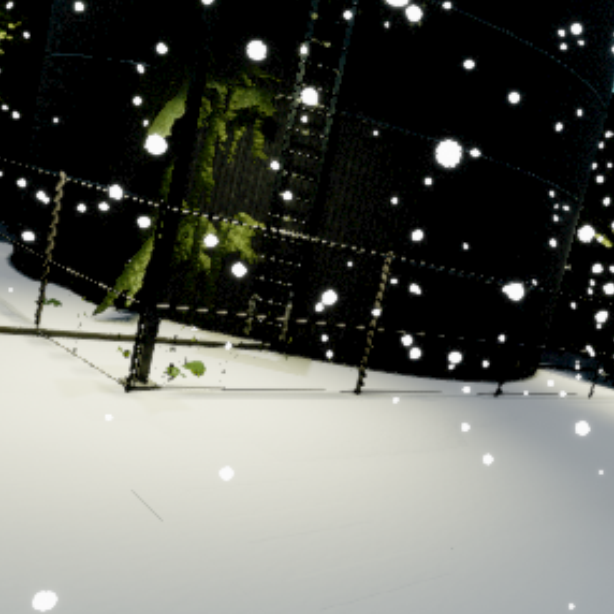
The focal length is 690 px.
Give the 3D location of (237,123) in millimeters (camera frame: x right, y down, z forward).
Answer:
(-1472, -4300, 17123)

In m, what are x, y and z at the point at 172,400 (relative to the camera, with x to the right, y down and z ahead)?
(-2.10, 1.59, 12.00)

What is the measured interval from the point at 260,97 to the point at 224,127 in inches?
45.5

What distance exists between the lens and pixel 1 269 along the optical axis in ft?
69.8

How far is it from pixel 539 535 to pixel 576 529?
2.94 feet

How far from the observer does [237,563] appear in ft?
23.5

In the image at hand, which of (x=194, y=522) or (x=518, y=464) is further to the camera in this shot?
(x=518, y=464)

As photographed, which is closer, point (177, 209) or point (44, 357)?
point (177, 209)

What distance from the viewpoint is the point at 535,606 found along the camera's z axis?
7149 mm

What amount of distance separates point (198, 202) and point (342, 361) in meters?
5.22

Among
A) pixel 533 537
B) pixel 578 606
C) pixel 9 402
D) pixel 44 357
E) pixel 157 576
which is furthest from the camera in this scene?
pixel 44 357

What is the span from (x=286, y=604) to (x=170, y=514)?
80.6 inches

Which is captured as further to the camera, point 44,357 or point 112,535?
point 44,357

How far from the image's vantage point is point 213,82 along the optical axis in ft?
56.4

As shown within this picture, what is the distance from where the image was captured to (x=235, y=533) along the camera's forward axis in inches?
308

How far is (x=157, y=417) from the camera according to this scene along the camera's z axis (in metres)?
11.2

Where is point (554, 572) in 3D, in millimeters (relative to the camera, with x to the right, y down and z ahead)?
(3120, 3345, 8059)

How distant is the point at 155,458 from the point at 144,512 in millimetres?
1647

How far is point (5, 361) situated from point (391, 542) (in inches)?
297

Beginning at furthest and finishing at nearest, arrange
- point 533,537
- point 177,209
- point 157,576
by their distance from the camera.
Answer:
1. point 177,209
2. point 533,537
3. point 157,576

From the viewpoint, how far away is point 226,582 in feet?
22.2

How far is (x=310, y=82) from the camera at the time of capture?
1680cm

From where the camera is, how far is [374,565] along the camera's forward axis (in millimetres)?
7543
